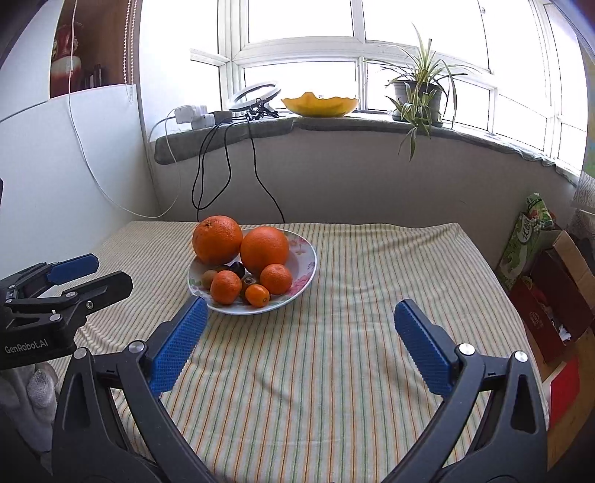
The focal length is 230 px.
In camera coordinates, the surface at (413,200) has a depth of 53 centimeters.
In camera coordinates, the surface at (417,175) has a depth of 50 centimeters.
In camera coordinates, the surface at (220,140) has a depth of 51 centimeters.
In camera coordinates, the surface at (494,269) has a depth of 61 centimeters.
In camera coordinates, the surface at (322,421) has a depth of 15 centimeters.
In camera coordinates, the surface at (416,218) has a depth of 56 centimeters.
